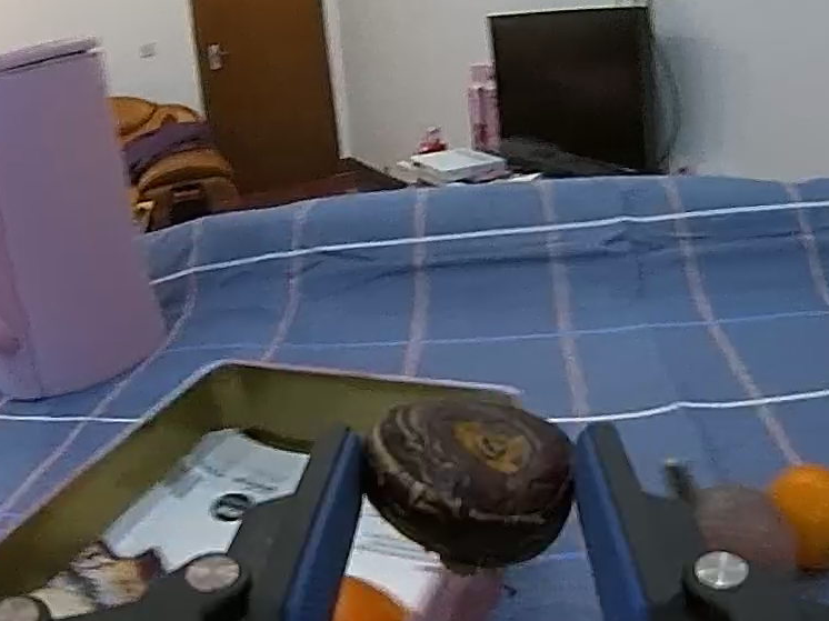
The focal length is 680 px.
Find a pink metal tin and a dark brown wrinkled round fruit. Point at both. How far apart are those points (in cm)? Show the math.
Pink metal tin: at (43, 534), depth ≈ 19.7 cm
Dark brown wrinkled round fruit: at (471, 496), depth ≈ 10.8 cm
Difference across the image ≈ 16.4 cm
Depth difference = 19.7 − 10.8 = 8.9 cm
Distance = √(difference across the image² + depth difference²) = √(16.4² + 8.9²) = 18.7 cm
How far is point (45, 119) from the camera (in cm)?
34.0
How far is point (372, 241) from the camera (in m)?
0.47
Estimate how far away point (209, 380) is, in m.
0.29
